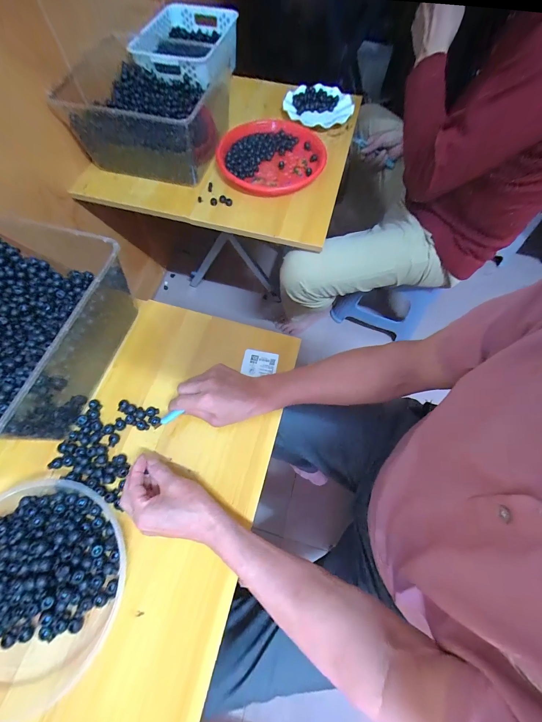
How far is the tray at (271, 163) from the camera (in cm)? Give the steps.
Edges: (215, 158), (327, 158)
Physical size: about 26.1 cm
Size in the image = 327 - 215 = 112 px
Focal length: about 290 px
Depth = focal length * physical size / size in the image = 290 * 26.1 / 112 = 67.6 cm
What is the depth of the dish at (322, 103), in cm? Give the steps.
Edges: (283, 100), (353, 113)
Physical size: about 18.5 cm
Size in the image = sqrt((353 - 283)^2 + (113 - 100)^2) = 71 px
Depth = focal length * physical size / size in the image = 290 * 18.5 / 71 = 75.6 cm
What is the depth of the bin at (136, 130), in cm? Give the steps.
Edges: (50, 91), (216, 148)
Physical size: about 39.4 cm
Size in the image = sqrt((216 - 50)^2 + (148 - 91)^2) = 176 px
Depth = focal length * physical size / size in the image = 290 * 39.4 / 176 = 64.9 cm
